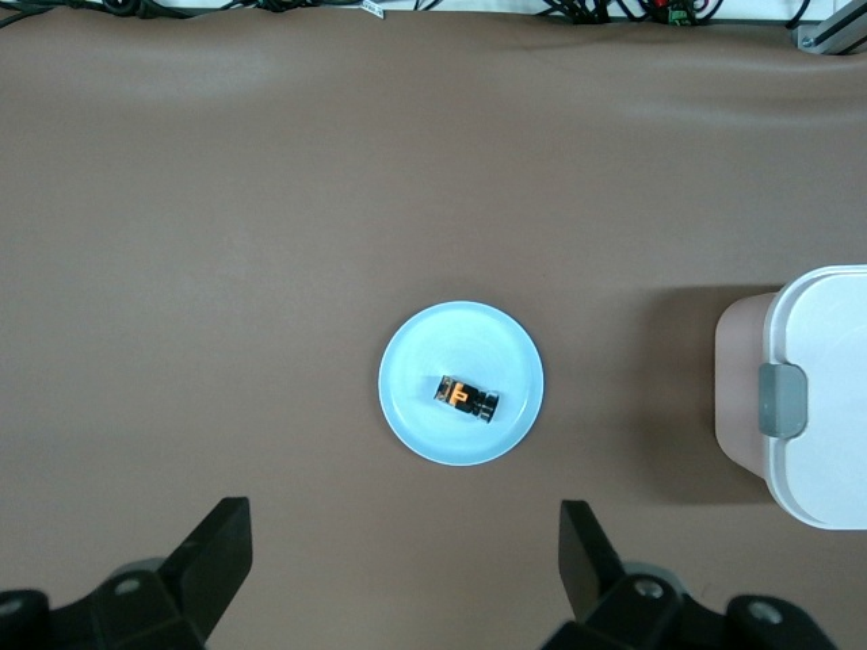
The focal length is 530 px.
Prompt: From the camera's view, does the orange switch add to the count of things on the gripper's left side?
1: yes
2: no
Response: 2

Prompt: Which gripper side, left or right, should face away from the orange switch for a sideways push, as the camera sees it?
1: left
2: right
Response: 1

